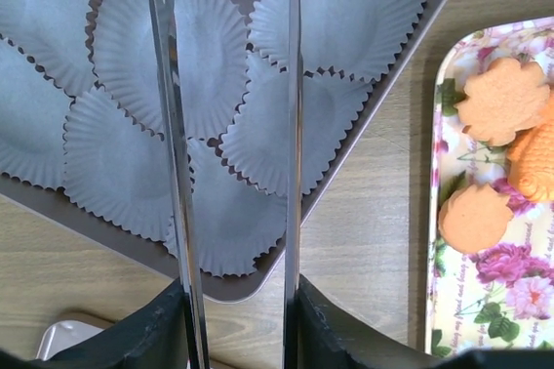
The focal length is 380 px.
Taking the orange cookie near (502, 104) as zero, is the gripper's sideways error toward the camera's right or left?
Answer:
Left
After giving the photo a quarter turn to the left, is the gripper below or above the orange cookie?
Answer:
Below
